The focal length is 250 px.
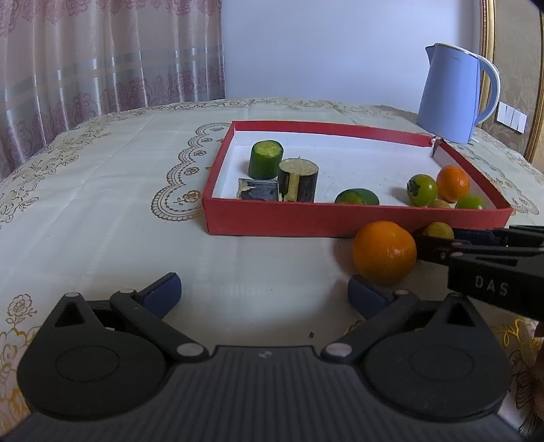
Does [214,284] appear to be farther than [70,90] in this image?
No

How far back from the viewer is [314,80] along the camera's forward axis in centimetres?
104.3

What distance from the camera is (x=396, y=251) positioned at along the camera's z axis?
138 millimetres

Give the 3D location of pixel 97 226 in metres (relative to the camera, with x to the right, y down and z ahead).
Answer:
(-0.151, 0.009, 0.192)

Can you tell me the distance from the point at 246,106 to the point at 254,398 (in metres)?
0.544

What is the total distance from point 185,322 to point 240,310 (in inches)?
1.28

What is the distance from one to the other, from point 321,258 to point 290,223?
0.107ft

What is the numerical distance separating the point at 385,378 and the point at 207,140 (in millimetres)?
359

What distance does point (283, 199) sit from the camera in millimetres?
204

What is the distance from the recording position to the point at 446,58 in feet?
1.207

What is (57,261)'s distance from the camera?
15.4 centimetres

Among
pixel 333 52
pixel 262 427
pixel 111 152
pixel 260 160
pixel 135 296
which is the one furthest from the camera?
pixel 333 52

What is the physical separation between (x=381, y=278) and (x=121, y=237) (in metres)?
0.194

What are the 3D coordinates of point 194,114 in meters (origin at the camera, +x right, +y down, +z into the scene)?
(-0.142, -0.203, 0.467)

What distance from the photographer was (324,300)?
14.2 cm

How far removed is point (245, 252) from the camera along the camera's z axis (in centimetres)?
17.5

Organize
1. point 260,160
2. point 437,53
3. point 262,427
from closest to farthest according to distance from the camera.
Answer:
point 262,427, point 260,160, point 437,53

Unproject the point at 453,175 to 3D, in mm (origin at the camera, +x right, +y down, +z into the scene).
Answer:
(204, -44, 219)

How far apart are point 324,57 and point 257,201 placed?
3.596 ft

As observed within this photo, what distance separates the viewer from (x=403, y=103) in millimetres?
965

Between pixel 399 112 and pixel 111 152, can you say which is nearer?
pixel 111 152

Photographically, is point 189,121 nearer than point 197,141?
No

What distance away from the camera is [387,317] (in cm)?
7.3
